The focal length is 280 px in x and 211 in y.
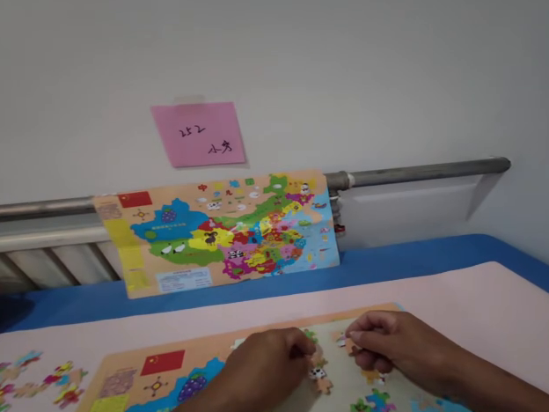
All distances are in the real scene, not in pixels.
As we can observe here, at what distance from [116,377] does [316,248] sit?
39.8 centimetres

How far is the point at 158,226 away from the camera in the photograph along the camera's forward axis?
0.545 meters

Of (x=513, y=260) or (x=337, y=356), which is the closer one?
(x=337, y=356)

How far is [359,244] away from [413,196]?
20.9 cm

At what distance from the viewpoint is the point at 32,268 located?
62.9 centimetres

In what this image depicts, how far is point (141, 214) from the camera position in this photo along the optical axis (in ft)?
1.763

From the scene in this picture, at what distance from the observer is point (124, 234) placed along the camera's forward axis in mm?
548

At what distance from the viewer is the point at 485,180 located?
0.632m

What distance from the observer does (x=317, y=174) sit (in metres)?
0.528

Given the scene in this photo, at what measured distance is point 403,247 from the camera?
59.1cm

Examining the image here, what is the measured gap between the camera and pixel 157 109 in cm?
52.1

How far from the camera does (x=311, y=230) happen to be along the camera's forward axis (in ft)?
1.809

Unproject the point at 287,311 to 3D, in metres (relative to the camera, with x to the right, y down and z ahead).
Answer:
(0.023, 0.238, 0.454)

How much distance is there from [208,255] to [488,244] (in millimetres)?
572

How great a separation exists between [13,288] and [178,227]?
0.428 metres

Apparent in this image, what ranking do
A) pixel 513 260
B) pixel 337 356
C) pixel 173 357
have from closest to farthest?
pixel 337 356, pixel 173 357, pixel 513 260

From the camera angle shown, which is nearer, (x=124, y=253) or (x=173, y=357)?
(x=173, y=357)

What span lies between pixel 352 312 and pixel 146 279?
1.327ft

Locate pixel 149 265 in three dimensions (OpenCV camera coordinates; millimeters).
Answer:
(-246, 157, 564)

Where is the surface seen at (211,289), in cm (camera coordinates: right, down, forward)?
(-12.5, 22.4, 55.5)

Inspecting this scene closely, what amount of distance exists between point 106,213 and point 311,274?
1.379 feet

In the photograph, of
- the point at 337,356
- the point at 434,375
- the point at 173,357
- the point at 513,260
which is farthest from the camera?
the point at 513,260
